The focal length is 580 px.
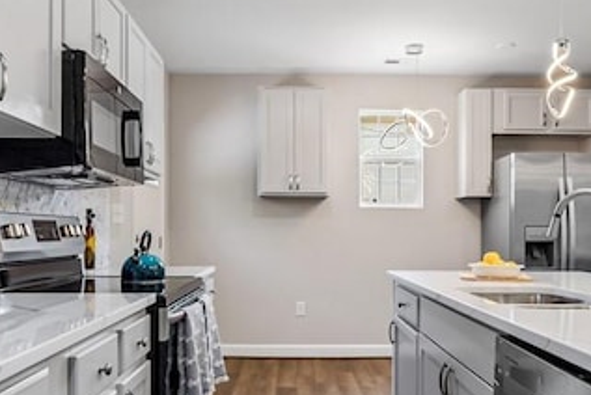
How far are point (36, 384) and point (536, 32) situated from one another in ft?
12.7

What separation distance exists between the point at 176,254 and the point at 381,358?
6.58 feet

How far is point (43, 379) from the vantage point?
3.86 ft

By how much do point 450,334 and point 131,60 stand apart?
78.0 inches

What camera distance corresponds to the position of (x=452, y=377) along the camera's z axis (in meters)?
1.88

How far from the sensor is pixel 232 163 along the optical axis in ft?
16.9

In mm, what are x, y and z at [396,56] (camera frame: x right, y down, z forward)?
(798, -1108, 4616)

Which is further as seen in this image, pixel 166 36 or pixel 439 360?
pixel 166 36

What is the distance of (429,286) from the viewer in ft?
7.72

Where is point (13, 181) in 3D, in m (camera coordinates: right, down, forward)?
(-1.13, -0.06, 2.39)

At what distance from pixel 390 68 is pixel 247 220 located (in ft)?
5.91

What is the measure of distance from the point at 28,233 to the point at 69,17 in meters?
0.84

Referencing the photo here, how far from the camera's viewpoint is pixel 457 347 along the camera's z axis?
185 cm

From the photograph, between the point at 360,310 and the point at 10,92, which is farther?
the point at 360,310

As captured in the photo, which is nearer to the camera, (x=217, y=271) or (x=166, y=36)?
(x=166, y=36)

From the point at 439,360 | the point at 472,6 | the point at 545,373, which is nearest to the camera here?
the point at 545,373

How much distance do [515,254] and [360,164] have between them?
1.53 m

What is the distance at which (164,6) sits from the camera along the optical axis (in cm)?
360

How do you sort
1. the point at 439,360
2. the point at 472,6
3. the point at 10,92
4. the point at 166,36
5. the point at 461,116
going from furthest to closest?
the point at 461,116
the point at 166,36
the point at 472,6
the point at 439,360
the point at 10,92

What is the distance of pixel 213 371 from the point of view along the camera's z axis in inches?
101

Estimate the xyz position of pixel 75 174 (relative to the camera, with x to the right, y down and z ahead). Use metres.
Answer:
(-0.84, -0.09, 2.26)

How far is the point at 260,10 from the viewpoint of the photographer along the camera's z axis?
364 cm

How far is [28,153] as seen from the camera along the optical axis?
2.06 metres
